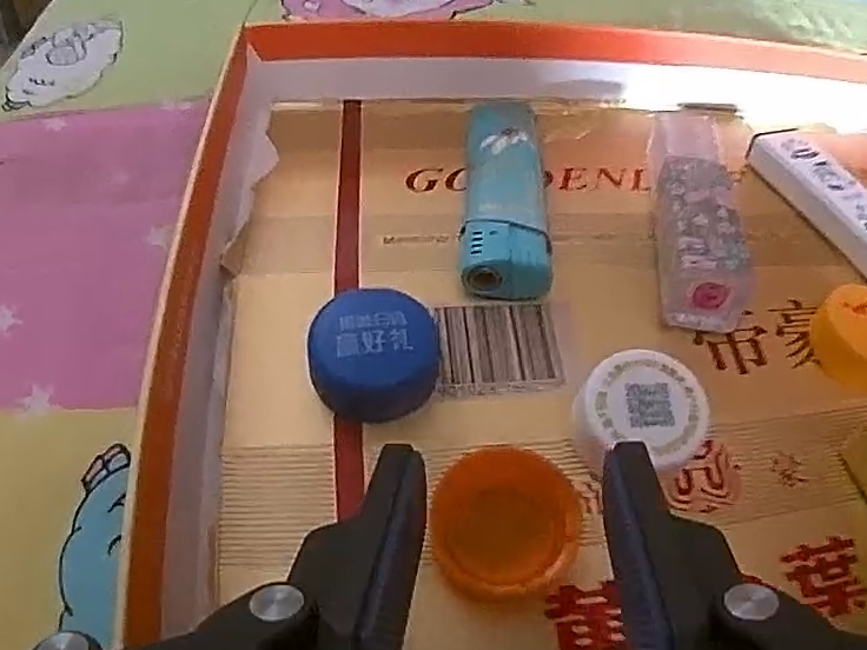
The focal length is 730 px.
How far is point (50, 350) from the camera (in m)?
0.159
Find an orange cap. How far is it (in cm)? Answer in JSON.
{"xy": [507, 522], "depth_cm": 14.0}
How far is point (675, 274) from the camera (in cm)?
17.6
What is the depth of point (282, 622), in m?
0.074
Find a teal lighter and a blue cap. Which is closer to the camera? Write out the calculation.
Teal lighter: at (504, 200), depth ≈ 19.2 cm
Blue cap: at (371, 353), depth ≈ 15.2 cm
Compare the depths: 15.2 < 19.2
Closer: blue cap
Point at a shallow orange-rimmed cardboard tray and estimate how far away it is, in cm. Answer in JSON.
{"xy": [198, 210], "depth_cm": 16.3}
